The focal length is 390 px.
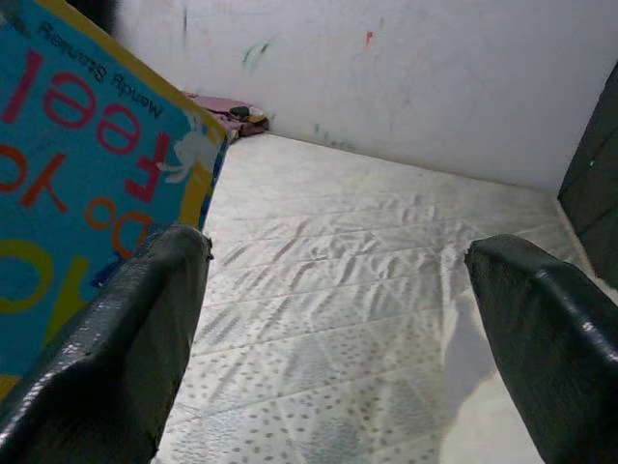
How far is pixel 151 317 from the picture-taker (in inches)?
2.55

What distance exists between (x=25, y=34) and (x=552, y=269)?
228mm

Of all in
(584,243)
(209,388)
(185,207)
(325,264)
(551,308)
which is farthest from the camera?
(584,243)

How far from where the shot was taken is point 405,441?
483 mm

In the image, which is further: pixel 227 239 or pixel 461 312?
pixel 227 239

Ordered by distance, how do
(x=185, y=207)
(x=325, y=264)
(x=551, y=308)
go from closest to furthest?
(x=551, y=308), (x=185, y=207), (x=325, y=264)

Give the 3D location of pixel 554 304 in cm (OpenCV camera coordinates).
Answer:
(4.2, 1.3, 6.7)

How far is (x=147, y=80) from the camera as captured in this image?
23.2 centimetres

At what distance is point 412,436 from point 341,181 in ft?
2.630

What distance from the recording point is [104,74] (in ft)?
0.689

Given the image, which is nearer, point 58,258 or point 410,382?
point 58,258

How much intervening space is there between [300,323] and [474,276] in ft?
1.841

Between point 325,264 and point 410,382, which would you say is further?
point 325,264

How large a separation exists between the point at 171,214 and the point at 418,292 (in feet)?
1.972

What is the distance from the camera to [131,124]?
222 millimetres

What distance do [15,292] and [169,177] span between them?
3.93 inches

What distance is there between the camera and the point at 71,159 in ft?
0.638

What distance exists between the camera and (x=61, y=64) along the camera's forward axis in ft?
0.632

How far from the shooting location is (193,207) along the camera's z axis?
253 millimetres

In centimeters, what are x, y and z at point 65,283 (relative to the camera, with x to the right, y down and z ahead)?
(-11.6, 2.6, 18.8)

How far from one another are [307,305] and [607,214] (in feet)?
2.341

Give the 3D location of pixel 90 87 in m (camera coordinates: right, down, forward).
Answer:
(-0.113, -0.074, 0.204)

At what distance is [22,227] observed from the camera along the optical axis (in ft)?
0.577
